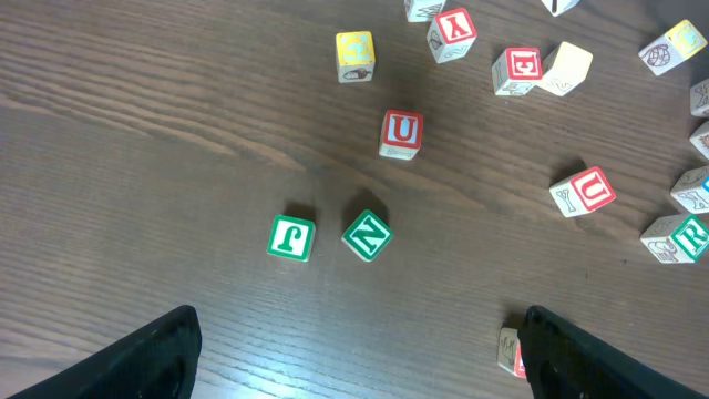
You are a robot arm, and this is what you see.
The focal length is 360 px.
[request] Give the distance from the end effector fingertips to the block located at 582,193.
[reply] 269 mm
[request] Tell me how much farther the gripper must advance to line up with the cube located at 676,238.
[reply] 174 mm
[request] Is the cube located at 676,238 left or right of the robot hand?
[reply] Right
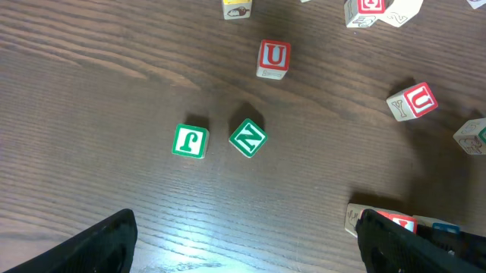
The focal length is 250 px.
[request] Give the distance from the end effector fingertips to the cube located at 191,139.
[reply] 158 mm
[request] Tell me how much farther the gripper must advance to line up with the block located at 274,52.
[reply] 194 mm
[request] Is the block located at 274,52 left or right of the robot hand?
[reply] Right
